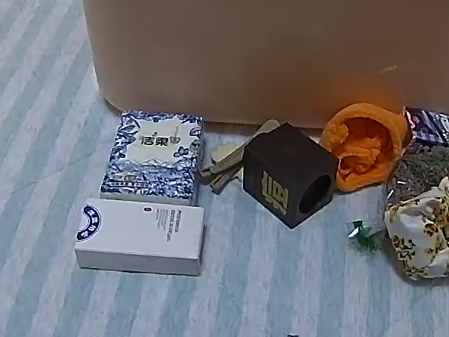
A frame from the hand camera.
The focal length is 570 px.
dark cube pixel: (288, 175)
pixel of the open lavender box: open lavender box not found
orange cloth position in the image: (364, 148)
white card box pixel: (141, 236)
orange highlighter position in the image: not found
